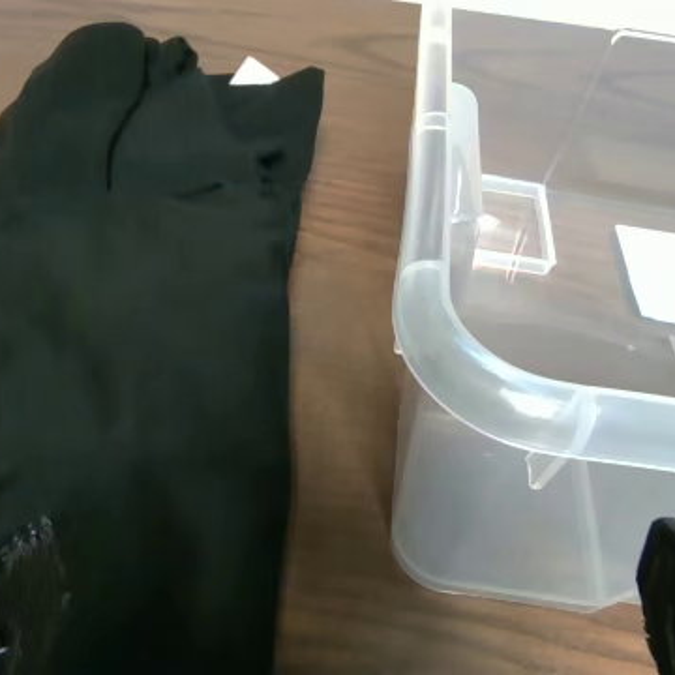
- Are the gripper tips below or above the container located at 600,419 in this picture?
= Below.
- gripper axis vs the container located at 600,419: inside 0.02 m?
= Nope.
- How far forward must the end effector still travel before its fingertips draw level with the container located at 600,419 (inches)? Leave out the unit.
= 1.0
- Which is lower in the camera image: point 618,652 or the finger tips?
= Point 618,652.
